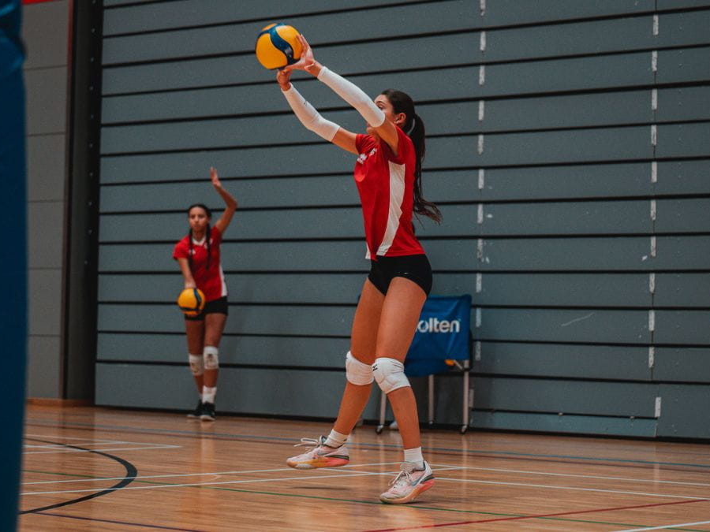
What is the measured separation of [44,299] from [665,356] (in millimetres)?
6168

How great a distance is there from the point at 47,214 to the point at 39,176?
0.41m

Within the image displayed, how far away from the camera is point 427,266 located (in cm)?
477

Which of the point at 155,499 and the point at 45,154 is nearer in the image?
the point at 155,499

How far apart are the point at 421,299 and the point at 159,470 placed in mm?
1692

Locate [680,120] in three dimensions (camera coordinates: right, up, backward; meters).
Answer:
(2.52, 1.13, -8.43)

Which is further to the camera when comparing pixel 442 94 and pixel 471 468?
pixel 442 94

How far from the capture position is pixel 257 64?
10298 mm

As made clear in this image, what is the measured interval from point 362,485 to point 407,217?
4.25ft

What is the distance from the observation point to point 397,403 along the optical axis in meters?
4.59

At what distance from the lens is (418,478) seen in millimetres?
4474

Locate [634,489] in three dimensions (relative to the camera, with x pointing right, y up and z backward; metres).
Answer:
(1.31, -1.05, -5.11)

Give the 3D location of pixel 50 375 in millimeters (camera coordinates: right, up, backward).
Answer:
(-3080, -1111, -10911)

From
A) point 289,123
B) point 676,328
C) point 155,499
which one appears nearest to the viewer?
point 155,499

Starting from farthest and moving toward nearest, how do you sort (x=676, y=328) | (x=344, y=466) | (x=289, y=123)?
(x=289, y=123) > (x=676, y=328) > (x=344, y=466)

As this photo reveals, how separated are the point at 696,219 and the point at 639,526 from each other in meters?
5.02

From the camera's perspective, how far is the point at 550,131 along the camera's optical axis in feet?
29.2

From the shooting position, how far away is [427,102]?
9.40 meters

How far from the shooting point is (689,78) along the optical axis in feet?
27.6

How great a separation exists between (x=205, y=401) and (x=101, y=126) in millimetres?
3318

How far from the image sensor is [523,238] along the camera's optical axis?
8.99m

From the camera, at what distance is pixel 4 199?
168 centimetres
